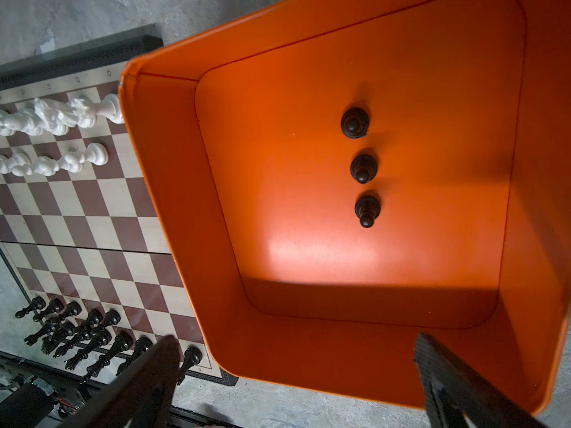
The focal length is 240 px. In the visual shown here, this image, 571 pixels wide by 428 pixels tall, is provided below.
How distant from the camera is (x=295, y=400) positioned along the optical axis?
0.254m

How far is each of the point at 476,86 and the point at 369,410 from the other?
0.844 feet

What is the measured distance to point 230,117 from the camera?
0.528ft

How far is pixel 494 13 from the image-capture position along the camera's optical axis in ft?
0.339

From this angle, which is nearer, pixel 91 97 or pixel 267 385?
pixel 91 97

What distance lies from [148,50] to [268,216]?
125 millimetres

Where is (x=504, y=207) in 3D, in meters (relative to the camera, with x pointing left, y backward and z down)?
(-0.121, -0.128, -0.003)

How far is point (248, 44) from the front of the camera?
119 mm

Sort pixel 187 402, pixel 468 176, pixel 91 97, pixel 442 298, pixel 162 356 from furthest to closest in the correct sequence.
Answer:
pixel 187 402 → pixel 91 97 → pixel 442 298 → pixel 468 176 → pixel 162 356

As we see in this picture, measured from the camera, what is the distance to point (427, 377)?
87 millimetres

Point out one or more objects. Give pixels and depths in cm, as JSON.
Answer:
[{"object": "orange tray", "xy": [172, 207], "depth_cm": 14.3}]

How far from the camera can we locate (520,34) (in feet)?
0.337

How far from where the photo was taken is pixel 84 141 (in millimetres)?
197

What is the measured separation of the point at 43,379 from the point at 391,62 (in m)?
0.639

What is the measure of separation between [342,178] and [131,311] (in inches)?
9.94

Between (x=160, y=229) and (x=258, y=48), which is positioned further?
(x=160, y=229)

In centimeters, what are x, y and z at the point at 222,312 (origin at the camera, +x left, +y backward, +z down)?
(4.6, -18.2, 6.8)

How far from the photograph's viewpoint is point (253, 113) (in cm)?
15.5
